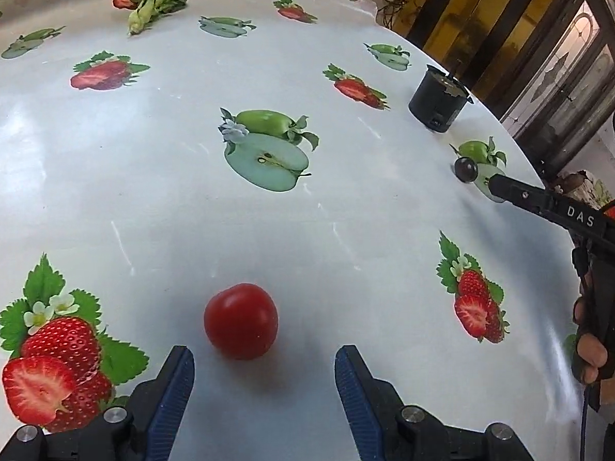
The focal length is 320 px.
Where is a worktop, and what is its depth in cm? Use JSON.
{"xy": [177, 201], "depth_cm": 17.6}
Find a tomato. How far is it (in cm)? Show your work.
Pixel: (240, 321)
Edge pixels: (226, 289), (258, 357)
Apparent size = √((258 − 226)² + (357 − 289)²) = 75 px
True size ≈ 3.2 cm
Distance from the camera = focal length × true size / apparent size = 320 × 3.2 / 75 = 13.7 cm
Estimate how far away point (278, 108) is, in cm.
24.6
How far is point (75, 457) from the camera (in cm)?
6.2
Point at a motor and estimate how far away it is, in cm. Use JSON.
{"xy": [437, 96], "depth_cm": 27.7}
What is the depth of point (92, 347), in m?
0.13
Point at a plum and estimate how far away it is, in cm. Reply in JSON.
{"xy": [467, 170], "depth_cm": 26.1}
